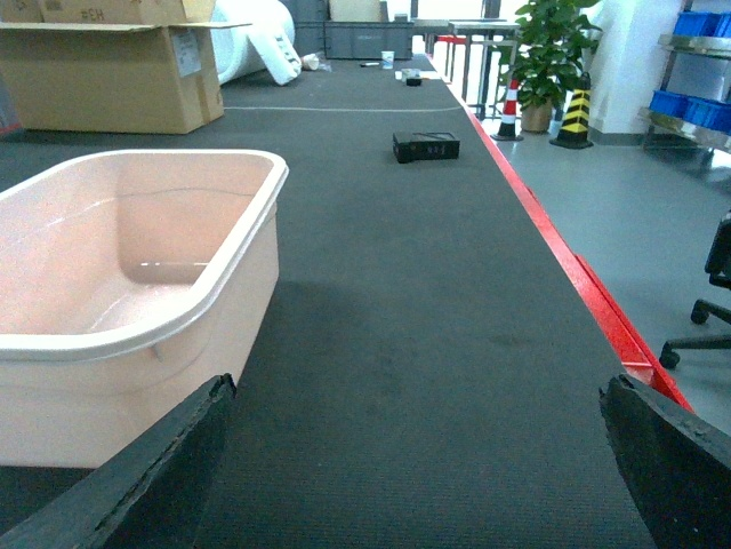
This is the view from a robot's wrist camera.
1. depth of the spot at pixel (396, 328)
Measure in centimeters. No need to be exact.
Around 48cm.
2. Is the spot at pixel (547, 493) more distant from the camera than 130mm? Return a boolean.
true
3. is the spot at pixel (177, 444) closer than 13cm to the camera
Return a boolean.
true
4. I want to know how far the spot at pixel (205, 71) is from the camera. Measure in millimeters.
Roughly 1261mm.
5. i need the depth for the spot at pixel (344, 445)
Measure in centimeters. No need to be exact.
Approximately 35cm.
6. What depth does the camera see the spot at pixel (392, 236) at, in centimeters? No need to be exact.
Looks like 68cm.
